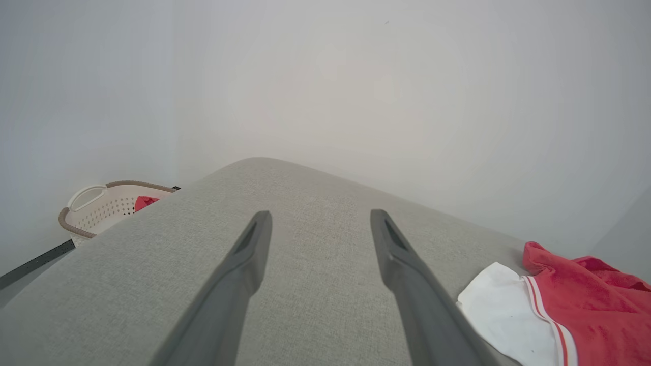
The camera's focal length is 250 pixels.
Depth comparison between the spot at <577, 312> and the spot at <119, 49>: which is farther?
the spot at <119, 49>
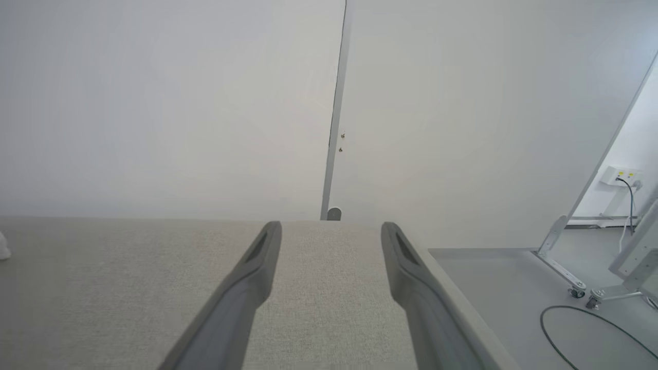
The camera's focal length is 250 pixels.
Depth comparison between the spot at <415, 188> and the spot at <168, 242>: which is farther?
the spot at <415, 188>
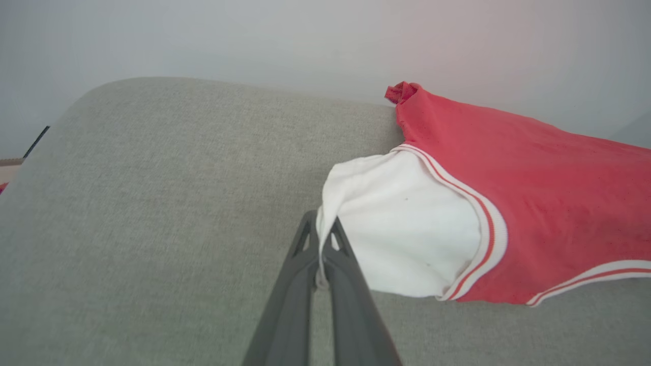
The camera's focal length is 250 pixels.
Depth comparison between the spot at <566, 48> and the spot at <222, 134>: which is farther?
the spot at <566, 48>
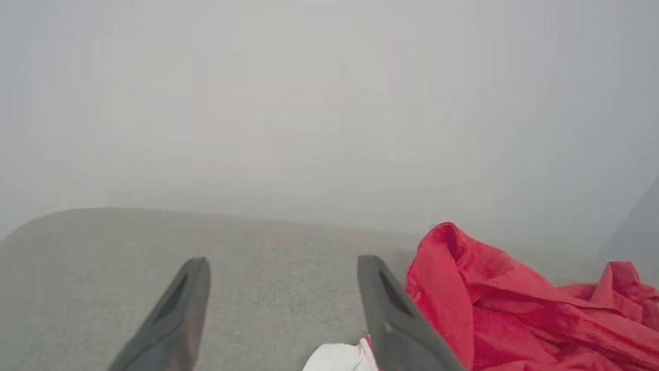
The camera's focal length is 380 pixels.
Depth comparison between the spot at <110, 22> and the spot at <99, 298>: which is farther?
the spot at <110, 22>
